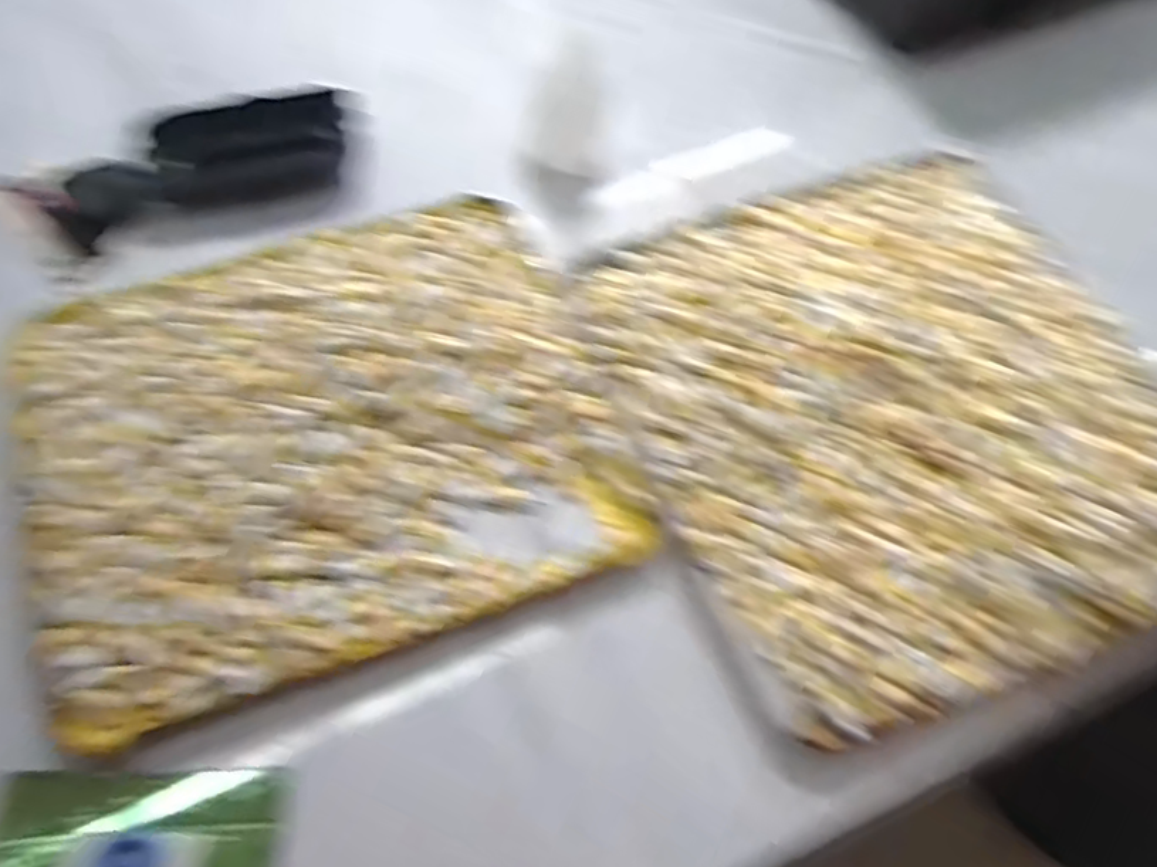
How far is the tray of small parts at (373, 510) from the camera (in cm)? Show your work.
Edges: (27, 613), (604, 403)
Physical span ≈ 26.2 cm
Span in pixels = √((604 − 27)² + (613 − 403)²) = 614 px
Focal length ≈ 850 px
Depth = focal length × physical span ÷ span in pixels = 850 × 26.2 ÷ 614 = 36.3 cm
